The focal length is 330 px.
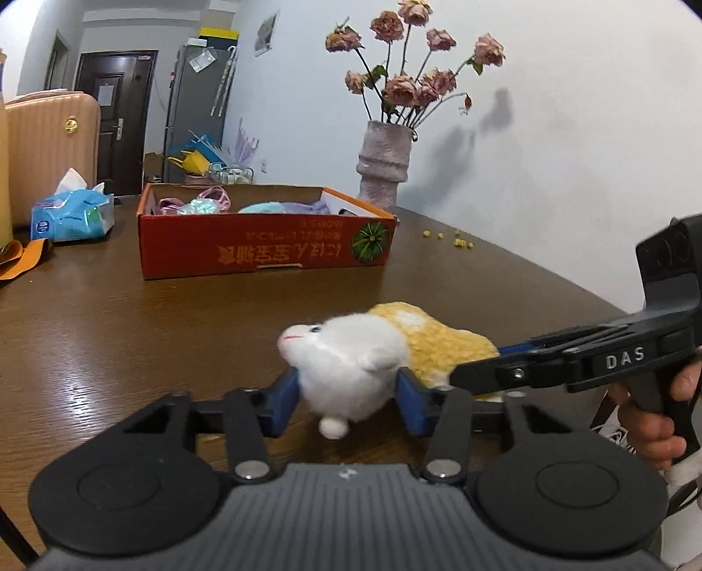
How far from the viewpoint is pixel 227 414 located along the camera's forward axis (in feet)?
0.277

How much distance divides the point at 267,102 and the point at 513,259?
190.0 centimetres

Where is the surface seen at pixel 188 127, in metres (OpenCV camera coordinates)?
(-1.495, -1.523, 2.471)

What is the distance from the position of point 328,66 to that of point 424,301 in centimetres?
143.6

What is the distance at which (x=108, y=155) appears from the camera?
3.257 m

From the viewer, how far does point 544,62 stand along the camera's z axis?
56.3 cm

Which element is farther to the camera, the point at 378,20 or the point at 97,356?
the point at 378,20

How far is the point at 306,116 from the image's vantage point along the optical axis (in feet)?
4.910

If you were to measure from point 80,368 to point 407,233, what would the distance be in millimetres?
635

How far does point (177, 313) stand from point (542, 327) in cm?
41.9

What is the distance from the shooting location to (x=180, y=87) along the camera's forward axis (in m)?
2.240

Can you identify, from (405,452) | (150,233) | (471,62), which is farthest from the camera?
(471,62)

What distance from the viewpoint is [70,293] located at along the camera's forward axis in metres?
0.244

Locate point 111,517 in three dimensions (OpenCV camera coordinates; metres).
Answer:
(-0.040, 0.037, 0.034)

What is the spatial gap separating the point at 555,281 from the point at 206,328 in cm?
65.7

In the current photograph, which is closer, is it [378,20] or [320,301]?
[320,301]

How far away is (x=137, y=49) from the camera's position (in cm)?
274.2

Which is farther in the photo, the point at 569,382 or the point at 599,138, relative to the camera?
the point at 599,138

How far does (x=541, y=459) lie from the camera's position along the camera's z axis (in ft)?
0.184

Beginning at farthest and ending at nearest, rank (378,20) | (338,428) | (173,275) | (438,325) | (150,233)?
1. (378,20)
2. (173,275)
3. (150,233)
4. (438,325)
5. (338,428)

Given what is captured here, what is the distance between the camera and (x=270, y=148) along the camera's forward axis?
6.074ft

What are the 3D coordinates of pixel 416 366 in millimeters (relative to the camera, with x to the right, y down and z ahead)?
(37, 42, 182)

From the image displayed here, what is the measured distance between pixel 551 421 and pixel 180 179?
322.4 centimetres
